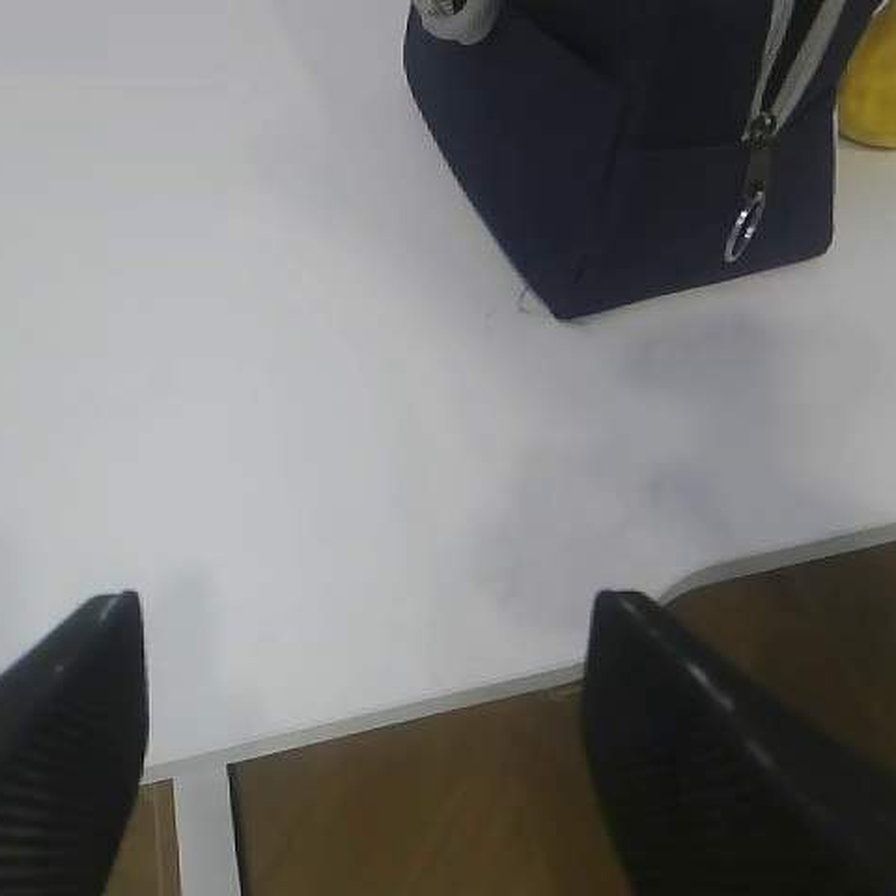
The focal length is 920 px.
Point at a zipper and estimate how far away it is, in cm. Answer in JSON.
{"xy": [764, 122], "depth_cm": 34.4}
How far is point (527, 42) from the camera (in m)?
0.372
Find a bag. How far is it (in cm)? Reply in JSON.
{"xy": [639, 148], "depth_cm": 34.5}
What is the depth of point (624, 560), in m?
0.361
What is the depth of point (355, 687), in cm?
34.2
